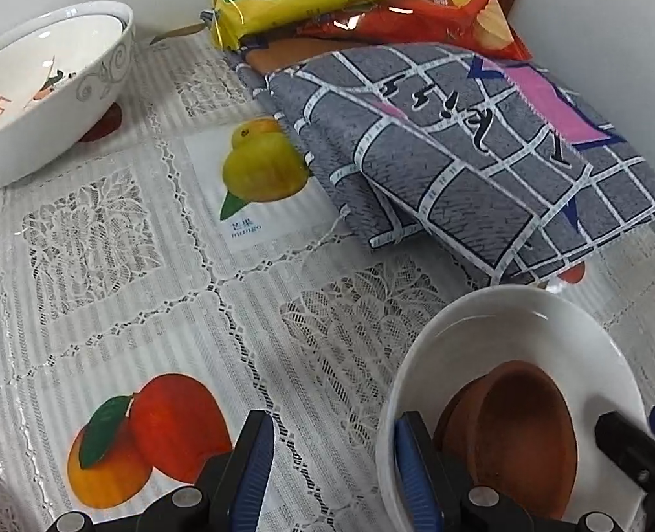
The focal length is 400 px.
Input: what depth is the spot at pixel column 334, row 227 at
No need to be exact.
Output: About 22 centimetres
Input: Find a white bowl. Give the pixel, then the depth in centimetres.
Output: column 548, row 338, 15 centimetres
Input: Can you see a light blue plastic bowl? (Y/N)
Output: N
